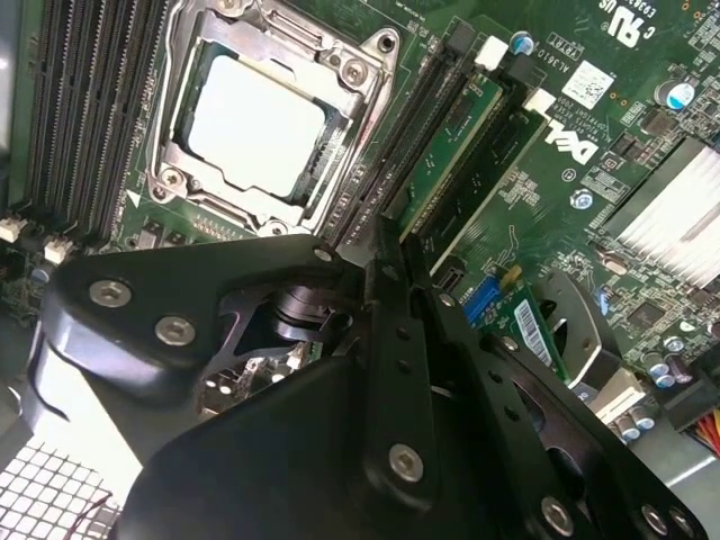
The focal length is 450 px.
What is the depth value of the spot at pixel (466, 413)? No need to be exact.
roughly 9 cm

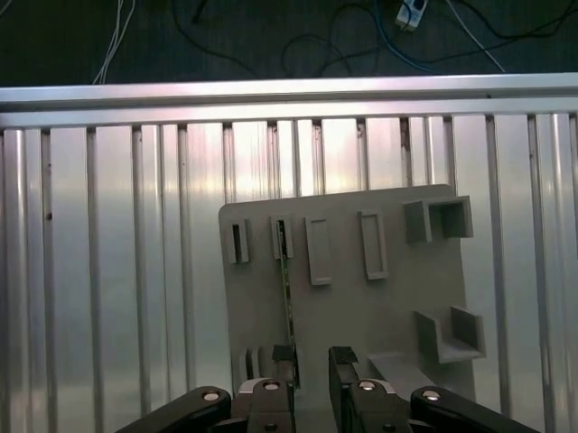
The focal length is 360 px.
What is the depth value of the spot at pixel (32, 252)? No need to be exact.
roughly 31 cm

